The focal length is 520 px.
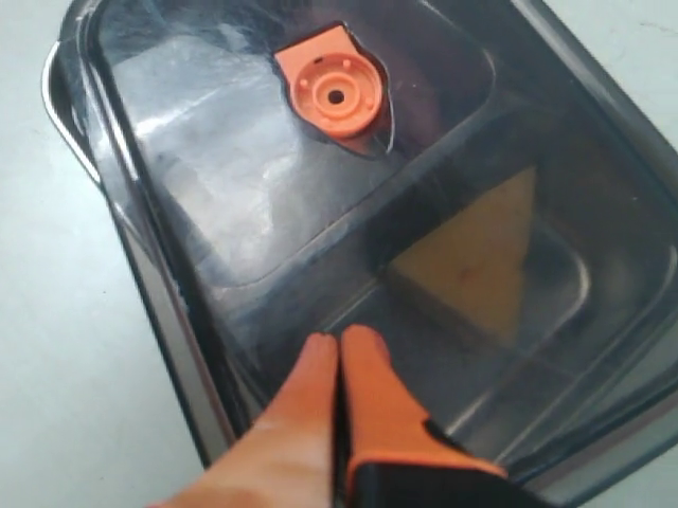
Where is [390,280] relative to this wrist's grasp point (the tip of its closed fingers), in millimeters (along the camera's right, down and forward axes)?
(20, -14, 91)

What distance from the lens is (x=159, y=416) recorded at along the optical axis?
0.201m

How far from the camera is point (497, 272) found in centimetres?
21.2

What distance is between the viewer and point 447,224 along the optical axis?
0.717ft

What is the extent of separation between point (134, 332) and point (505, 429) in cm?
14.8

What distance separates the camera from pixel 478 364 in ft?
0.654

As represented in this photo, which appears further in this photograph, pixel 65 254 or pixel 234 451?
pixel 65 254

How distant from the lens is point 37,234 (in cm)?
23.2

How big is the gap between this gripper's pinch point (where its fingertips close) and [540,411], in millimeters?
105

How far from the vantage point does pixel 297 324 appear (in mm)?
205

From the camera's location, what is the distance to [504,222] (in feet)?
0.717

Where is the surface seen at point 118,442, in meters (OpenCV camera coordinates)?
(-0.083, 0.079, 0.198)

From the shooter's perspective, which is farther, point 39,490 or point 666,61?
point 666,61

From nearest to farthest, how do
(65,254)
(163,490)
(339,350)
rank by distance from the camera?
(339,350) < (163,490) < (65,254)

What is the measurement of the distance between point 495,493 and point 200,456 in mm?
156

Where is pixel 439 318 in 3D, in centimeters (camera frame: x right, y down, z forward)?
(4.0, 3.4, 20.6)

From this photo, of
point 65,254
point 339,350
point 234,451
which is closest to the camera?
point 234,451

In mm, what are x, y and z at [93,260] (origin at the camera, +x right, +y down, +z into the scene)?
(-105, 13, 226)

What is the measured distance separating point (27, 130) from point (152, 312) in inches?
4.69

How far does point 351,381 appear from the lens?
3.67 inches

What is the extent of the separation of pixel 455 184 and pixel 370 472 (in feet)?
0.560

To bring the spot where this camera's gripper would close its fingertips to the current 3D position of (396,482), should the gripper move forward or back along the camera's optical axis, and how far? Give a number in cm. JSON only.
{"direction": "back", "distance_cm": 5.7}

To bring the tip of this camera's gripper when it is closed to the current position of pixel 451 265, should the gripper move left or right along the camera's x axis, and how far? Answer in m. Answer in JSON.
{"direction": "right", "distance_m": 0.045}

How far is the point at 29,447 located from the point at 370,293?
0.141 m

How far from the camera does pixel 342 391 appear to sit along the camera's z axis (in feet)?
0.323

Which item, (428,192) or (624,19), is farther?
(624,19)

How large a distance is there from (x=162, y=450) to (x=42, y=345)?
6.6cm
